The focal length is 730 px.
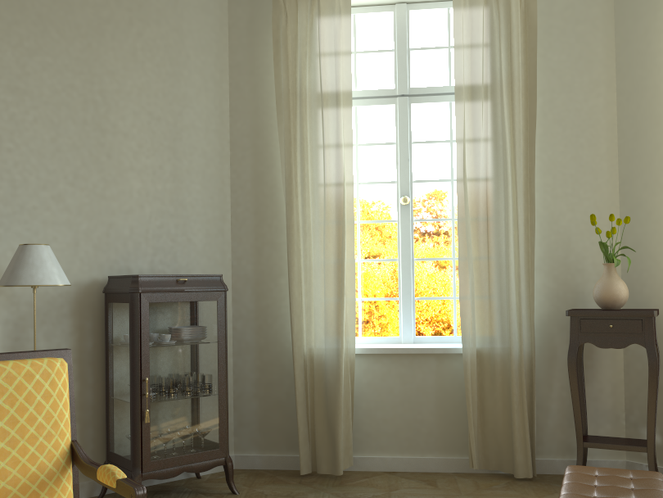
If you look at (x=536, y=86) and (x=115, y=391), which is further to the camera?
(x=536, y=86)

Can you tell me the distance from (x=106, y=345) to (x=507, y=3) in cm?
344

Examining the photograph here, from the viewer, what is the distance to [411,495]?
4.46 metres

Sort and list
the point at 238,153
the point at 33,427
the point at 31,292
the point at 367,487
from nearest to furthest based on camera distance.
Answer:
the point at 33,427, the point at 31,292, the point at 367,487, the point at 238,153

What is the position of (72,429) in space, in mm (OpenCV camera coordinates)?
(-931, 648, 2568)

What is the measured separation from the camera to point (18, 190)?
4.31m

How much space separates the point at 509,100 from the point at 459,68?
397 mm

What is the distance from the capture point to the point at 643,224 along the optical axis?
15.9 feet

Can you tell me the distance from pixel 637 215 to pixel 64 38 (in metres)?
3.87

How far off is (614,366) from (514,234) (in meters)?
1.12

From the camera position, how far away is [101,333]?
4589 mm

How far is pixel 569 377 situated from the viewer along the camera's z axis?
4572 mm

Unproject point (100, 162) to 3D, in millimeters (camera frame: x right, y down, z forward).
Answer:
(-1486, -555, 4638)

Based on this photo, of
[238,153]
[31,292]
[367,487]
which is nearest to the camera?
[31,292]

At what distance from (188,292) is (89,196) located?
919 mm

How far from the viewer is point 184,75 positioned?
5.06 m

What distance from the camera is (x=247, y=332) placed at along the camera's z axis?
5.19 m

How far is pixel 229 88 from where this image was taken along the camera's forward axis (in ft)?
17.3

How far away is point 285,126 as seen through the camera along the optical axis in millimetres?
5010

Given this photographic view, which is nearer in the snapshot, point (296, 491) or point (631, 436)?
point (296, 491)

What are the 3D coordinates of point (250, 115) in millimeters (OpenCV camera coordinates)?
(-584, -967, 5259)

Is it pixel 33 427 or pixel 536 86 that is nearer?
pixel 33 427

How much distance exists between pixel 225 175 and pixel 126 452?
204 centimetres
